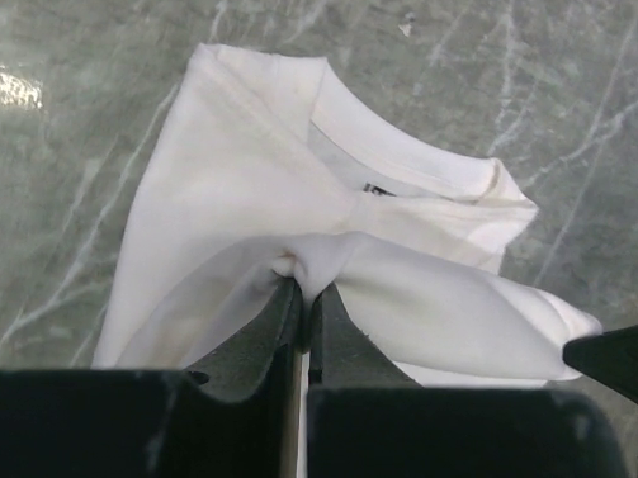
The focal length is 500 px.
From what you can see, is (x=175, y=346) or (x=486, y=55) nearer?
(x=175, y=346)

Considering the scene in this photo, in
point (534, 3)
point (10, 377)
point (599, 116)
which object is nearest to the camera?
point (10, 377)

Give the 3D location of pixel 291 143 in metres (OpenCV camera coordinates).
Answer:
(-0.014, -0.049, 0.254)

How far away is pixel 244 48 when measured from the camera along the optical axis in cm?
24.2

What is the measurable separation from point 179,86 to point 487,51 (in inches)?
8.09

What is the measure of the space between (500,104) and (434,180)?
84 mm

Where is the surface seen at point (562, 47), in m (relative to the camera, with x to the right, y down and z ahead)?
(0.181, -0.142, 0.358)

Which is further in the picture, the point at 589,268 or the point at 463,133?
the point at 589,268

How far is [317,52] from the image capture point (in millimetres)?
262

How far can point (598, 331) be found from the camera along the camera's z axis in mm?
303

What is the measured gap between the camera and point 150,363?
231mm

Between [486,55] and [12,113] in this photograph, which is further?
[486,55]

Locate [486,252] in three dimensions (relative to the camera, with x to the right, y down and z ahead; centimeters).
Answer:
(11.3, 0.9, 33.3)

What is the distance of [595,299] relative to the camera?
42.4 centimetres

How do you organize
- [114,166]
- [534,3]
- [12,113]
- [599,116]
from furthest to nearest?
[599,116]
[534,3]
[114,166]
[12,113]

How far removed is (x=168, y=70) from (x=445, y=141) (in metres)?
0.174

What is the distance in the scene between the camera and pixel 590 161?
0.393 m

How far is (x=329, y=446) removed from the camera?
31 millimetres

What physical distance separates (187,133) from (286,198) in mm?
58

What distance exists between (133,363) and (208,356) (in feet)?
0.526

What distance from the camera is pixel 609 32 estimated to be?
38.3 cm

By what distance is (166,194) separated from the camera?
231 mm

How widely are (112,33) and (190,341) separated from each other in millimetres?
141
